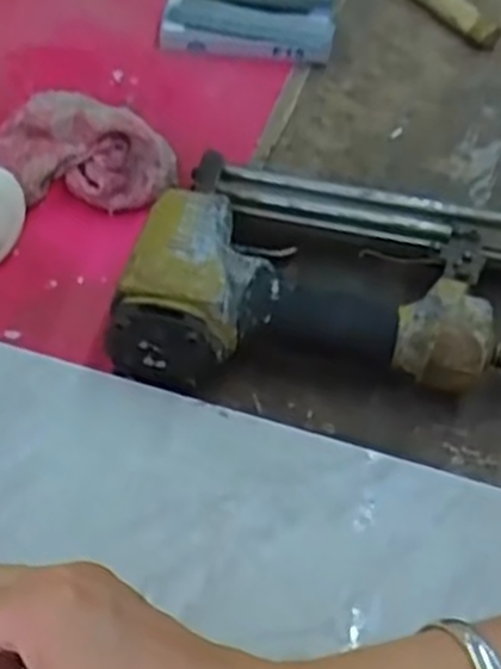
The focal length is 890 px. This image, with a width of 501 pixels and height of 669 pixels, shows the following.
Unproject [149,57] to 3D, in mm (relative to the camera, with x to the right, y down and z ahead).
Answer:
(-75, -200, 668)

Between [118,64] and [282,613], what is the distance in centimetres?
42.7

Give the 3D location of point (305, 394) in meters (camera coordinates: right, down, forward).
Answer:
(0.030, 0.033, 0.488)

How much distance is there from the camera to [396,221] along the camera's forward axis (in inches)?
21.25

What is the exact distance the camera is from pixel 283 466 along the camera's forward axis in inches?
17.51

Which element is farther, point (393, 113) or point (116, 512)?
point (393, 113)

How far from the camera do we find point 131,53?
0.665 meters

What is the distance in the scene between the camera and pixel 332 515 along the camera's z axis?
1.412ft

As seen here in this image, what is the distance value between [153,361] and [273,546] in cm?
11.4

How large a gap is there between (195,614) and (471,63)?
48.0 centimetres

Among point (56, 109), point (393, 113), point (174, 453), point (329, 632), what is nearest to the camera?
point (329, 632)

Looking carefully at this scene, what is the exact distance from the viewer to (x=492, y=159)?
63.5 cm

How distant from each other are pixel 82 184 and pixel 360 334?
0.206 meters

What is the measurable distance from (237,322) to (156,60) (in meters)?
0.288

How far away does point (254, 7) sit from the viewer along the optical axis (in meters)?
0.694

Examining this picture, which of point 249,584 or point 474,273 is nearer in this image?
point 249,584

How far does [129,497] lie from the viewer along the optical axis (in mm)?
419

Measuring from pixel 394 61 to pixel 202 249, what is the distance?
0.298 m

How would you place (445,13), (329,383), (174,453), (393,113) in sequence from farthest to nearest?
1. (445,13)
2. (393,113)
3. (329,383)
4. (174,453)

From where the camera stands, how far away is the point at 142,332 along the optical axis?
0.443 meters

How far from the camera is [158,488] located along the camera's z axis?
42.4 centimetres

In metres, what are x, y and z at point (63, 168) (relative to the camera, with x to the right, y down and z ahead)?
(-0.120, -0.106, 0.573)
